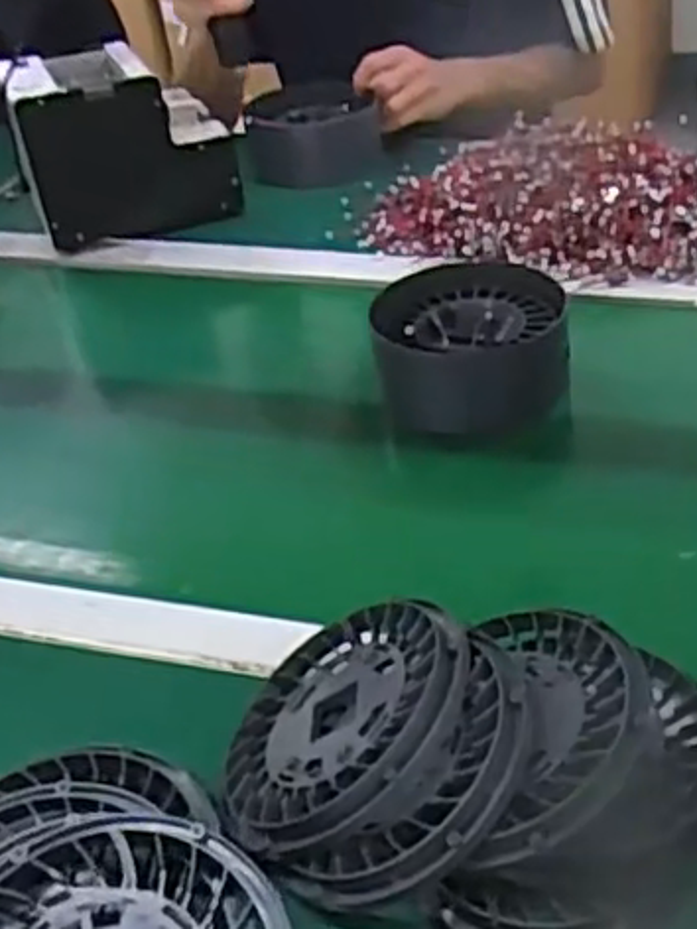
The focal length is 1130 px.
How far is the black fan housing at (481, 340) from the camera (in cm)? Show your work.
Opposite edges: (372, 353), (570, 353)
True size ~ 14.4 cm
Size in the image = 570 - 372 = 198 px
Distance from the camera = focal length * true size / size in the image = 1130 * 14.4 / 198 = 82.2 cm
